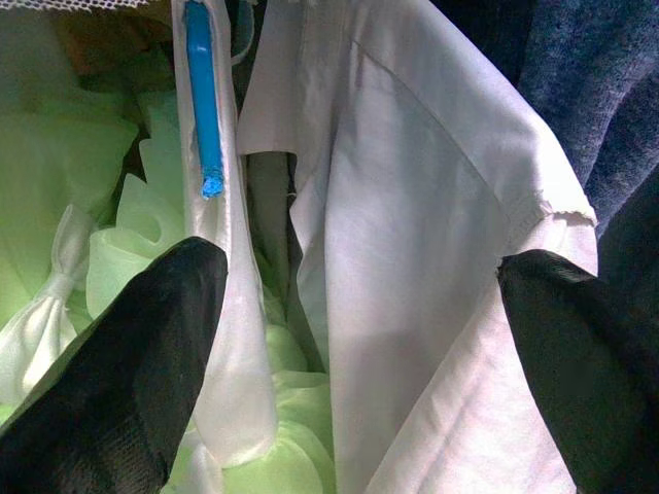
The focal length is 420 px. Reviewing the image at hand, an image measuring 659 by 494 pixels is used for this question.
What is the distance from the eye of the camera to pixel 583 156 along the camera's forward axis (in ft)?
0.48

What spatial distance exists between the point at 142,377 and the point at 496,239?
0.406ft

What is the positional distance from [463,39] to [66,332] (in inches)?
11.21

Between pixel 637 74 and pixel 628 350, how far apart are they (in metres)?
0.11

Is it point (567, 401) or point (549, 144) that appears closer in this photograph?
point (567, 401)

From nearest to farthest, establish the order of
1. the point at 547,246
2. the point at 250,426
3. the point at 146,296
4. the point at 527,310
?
the point at 146,296 → the point at 527,310 → the point at 547,246 → the point at 250,426

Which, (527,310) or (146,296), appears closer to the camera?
(146,296)

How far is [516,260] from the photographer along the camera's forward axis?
11.1 cm

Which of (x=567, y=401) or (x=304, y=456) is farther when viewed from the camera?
(x=304, y=456)

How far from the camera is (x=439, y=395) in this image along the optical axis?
14.7 cm

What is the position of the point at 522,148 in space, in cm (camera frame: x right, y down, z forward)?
(6.3, -3.1, 13.6)

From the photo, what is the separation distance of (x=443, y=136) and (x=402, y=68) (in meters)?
0.04

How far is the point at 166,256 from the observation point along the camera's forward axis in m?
0.09

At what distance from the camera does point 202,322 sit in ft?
0.28

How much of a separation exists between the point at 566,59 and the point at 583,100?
15mm

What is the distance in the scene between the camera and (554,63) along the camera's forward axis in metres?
0.15

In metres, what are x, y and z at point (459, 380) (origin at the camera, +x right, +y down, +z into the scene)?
(0.043, 0.045, 0.140)

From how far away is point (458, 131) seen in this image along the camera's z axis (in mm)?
170

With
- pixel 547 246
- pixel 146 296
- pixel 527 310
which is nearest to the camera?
pixel 146 296

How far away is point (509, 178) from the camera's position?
142 mm

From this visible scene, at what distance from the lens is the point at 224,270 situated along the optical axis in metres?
0.10

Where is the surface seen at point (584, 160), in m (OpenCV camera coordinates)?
(0.088, -0.030, 0.145)

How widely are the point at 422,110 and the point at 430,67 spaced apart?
20 millimetres
